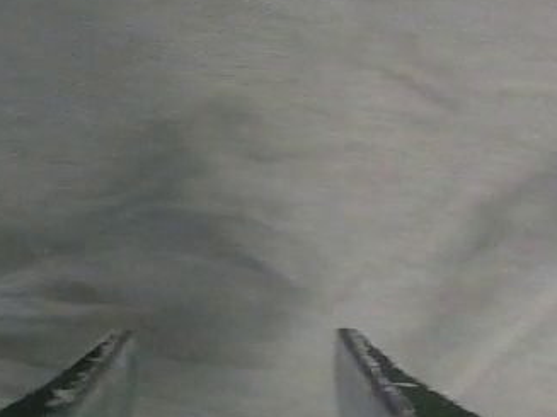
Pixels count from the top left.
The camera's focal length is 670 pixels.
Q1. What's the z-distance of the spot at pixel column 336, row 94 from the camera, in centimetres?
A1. Somewhere near 13.1 cm.

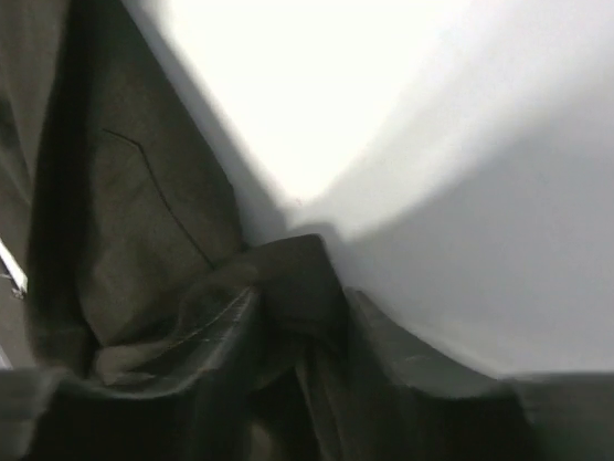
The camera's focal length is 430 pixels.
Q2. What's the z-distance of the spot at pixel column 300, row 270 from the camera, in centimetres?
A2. Somewhere near 14.8 cm.

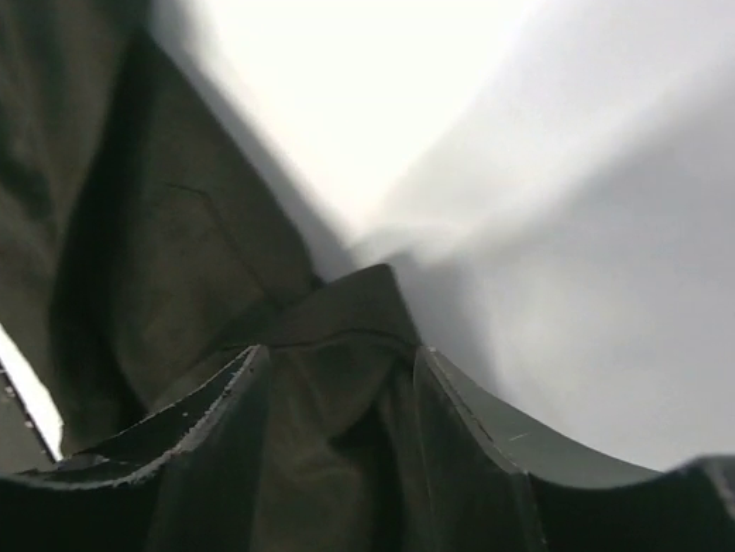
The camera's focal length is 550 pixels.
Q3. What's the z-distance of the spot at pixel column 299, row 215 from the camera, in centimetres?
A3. Somewhere near 21.6 cm.

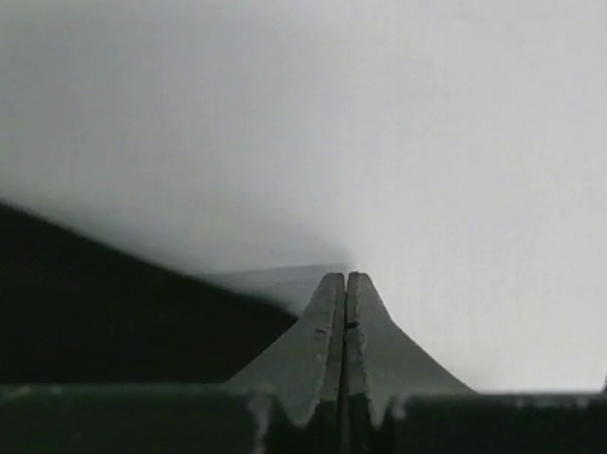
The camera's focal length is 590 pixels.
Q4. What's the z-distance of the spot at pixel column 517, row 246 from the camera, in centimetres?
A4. Somewhere near 16.1 cm.

